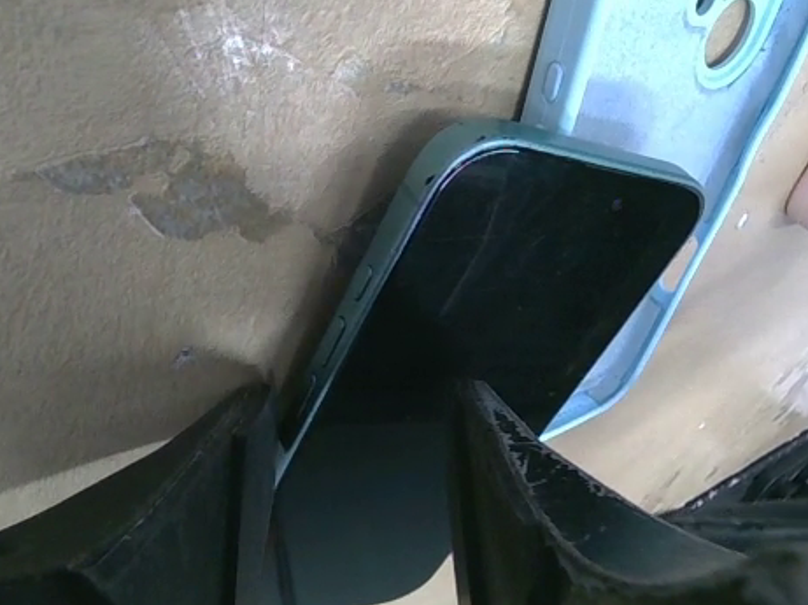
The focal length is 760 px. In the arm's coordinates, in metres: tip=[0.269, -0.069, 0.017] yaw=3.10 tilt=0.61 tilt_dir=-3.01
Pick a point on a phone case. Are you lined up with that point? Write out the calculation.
Phone case: at (630, 92)
Spot straight below the gripper: (362, 397)
Offset right in the picture ≈ 0.071 m
Offset up in the picture ≈ 0.042 m
Picture right, in the arm's axes = (cos(yaw), sin(yaw)) = (cos(3.10), sin(3.10)) = (-0.999, 0.042)
Picture up, in the arm's axes = (-sin(yaw), cos(yaw)) = (-0.042, -0.999)
Move = offset right × picture right + offset up × picture up = 0.071 × (-0.999, 0.042) + 0.042 × (-0.042, -0.999) = (-0.073, -0.039) m
New position = tip + move = (0.269, -0.069) + (-0.073, -0.039) = (0.196, -0.108) m
Distance to move = √((-0.073)² + (-0.039)²) = 0.083 m
Lined up (within 0.02 m)? 0.083 ≥ 0.02, so no
